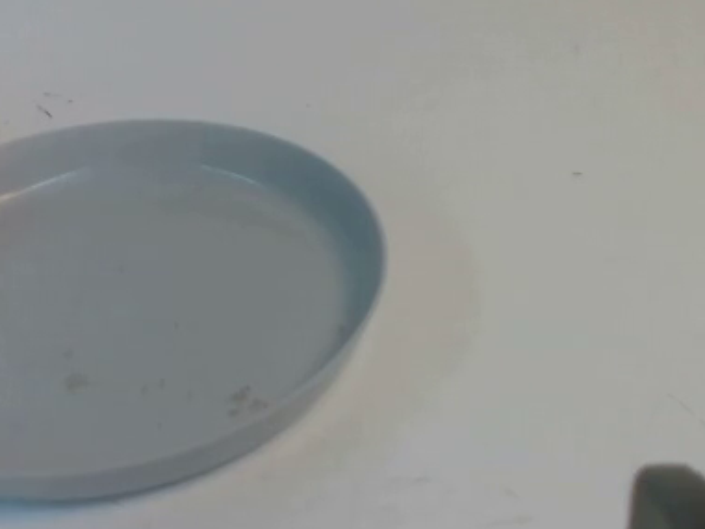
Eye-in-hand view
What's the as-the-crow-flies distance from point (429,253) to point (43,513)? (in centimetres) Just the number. 16.4
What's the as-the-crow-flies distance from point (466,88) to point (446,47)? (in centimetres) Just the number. 4.0
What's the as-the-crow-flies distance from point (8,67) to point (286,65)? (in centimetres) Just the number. 13.5
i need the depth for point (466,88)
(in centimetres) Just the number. 49.7
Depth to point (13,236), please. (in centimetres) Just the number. 42.3
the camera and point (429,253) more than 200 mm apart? yes
